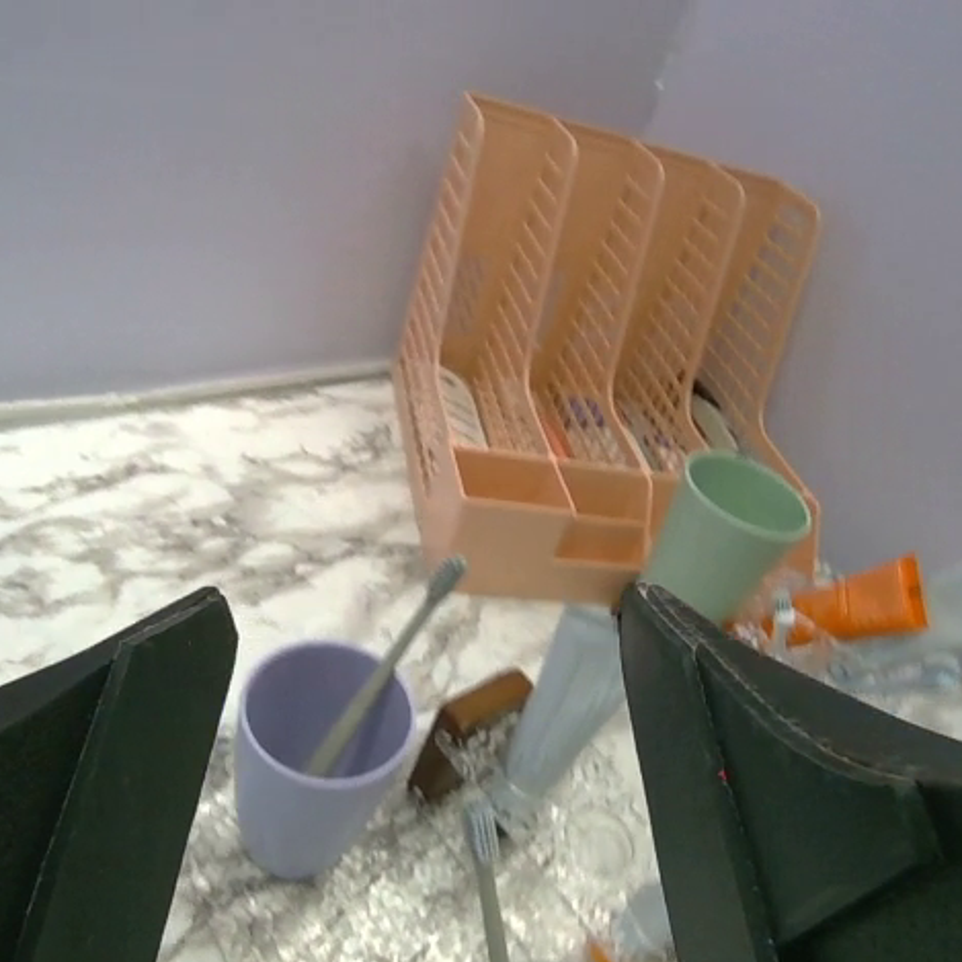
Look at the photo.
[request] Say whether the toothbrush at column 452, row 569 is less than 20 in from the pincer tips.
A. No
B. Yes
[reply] B
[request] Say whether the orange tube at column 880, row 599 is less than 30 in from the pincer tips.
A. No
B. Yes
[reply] B
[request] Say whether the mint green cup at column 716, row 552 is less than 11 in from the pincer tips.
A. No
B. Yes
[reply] A
